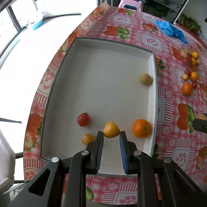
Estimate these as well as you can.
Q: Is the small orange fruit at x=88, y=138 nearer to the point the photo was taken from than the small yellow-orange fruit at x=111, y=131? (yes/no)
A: No.
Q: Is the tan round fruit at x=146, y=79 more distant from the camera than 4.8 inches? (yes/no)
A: Yes.
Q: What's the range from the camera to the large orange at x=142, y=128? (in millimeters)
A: 167 millimeters or so.
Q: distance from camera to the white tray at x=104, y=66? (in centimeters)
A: Depth: 23.0 centimeters.
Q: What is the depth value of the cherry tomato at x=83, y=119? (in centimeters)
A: I'd estimate 17.7 centimeters.
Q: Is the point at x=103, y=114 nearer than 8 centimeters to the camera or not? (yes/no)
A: No.
